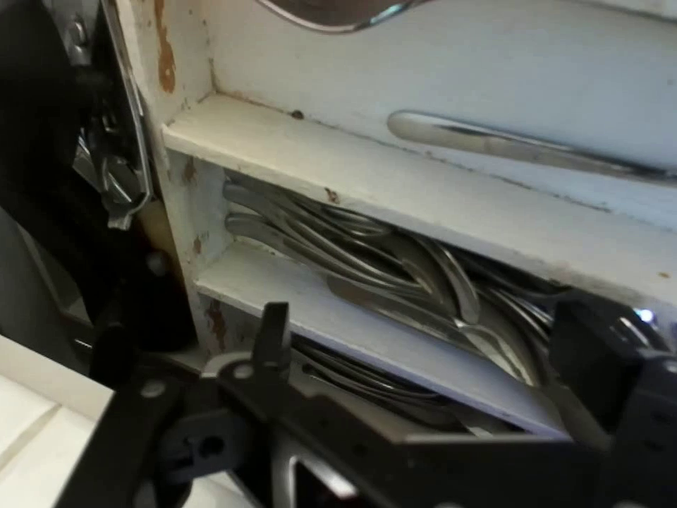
(1) camera to the spot at (229,443) distance pls
Tell me briefly.
Solution: Somewhere near 11.5 cm.
(2) Any idea how far the black ladle seen at (6,85) is from the spot at (74,192)? Tell me briefly.
Solution: Roughly 6.6 cm in a straight line.
(3) Is the distance from the camera to the spot at (438,360) greater than the distance to the black ladle seen at (6,85)? (yes/no)
Solution: yes
(4) Please report the distance between the lens and the spot at (615,168). Tell me briefly.
Solution: 16.9 cm from the camera.
(5) Estimate depth: the spot at (581,458). Tell me briefly.
Solution: 9.2 cm or so.
(6) Work out whether the spot at (73,85) or the spot at (74,192) is the more distant one. Tell me briefly.
Solution: That's the spot at (74,192).
